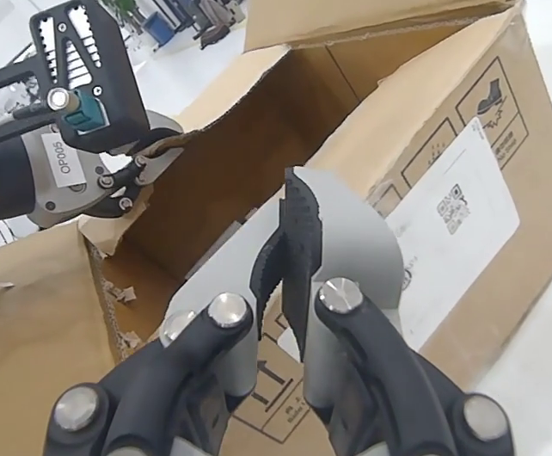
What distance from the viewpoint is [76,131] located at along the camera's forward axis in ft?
0.607

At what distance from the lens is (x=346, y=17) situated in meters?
0.261

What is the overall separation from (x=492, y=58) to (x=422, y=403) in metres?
0.161

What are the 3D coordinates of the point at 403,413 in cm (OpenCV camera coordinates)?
(2.0, 2.9, 6.5)

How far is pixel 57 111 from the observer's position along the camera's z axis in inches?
7.08

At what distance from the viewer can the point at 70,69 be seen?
0.601 ft

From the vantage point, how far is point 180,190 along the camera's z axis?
0.391 m

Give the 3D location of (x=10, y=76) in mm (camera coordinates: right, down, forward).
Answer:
(-127, -72, 194)

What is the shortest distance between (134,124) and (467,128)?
5.98 inches

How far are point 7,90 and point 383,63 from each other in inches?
8.57

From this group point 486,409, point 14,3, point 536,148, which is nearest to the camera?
point 486,409

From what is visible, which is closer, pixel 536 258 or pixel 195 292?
pixel 195 292

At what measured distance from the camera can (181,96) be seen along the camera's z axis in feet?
12.388

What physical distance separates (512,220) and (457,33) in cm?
10.0

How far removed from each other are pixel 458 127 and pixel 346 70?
15.7 cm

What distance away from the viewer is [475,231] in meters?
0.192

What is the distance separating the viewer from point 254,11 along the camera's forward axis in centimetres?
37.2

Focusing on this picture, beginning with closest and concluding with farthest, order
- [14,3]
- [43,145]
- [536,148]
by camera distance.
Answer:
[536,148] < [43,145] < [14,3]

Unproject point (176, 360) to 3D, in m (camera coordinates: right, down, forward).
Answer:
(-0.018, 0.024, 0.077)

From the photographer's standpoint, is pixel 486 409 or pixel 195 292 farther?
pixel 195 292

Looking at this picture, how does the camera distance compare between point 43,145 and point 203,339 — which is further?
point 43,145

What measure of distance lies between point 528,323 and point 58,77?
28.6 centimetres

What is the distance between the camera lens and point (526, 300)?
0.237 metres
